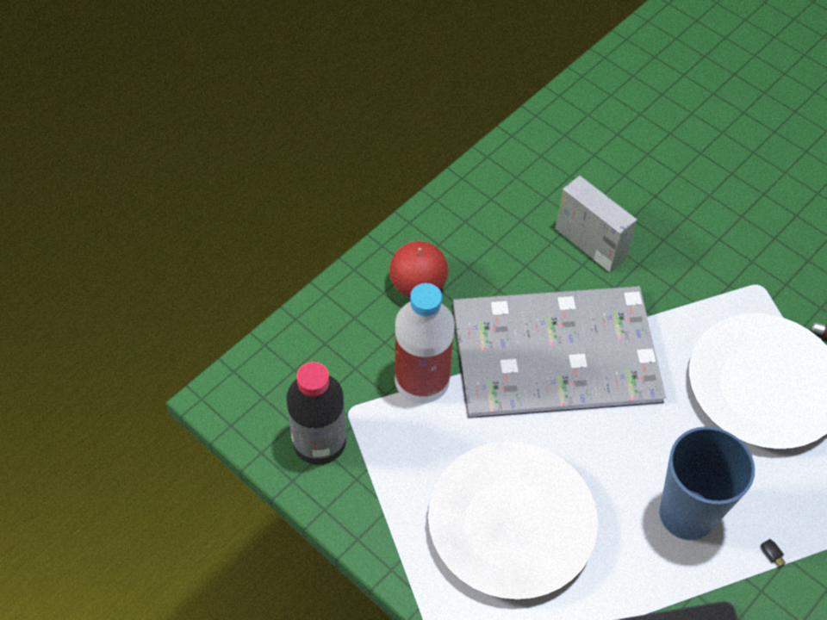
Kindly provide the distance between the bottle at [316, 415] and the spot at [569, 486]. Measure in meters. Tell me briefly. About 0.3 m, straight-line.
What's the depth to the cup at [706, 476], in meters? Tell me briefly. Maybe 1.2 m.
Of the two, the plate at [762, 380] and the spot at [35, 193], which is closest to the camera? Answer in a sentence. Pretty sure it's the plate at [762, 380].
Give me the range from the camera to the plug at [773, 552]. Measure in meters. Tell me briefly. 1.2 m.
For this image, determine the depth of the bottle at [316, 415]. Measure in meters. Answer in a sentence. It's 1.2 m away.
